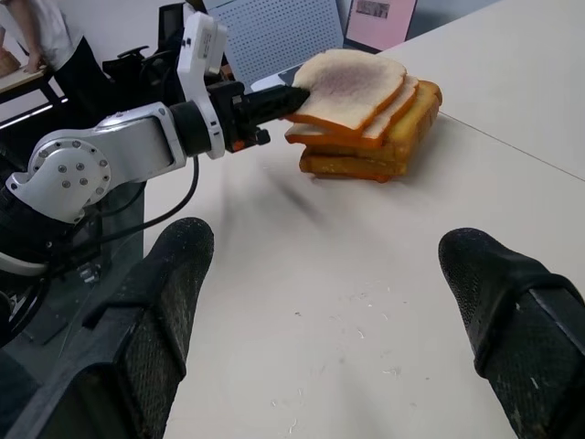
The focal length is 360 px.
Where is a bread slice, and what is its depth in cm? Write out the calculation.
Position in the image: (352, 84)
Endpoints: (295, 78), (390, 103)
Size in pixels = √((390 − 295)² + (103 − 78)²) = 98 px
True size ≈ 10.8 cm
Depth = focal length × true size / size in pixels = 360 × 10.8 / 98 = 39.7 cm
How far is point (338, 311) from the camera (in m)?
0.270
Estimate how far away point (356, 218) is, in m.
0.340
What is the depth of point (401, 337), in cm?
23.8
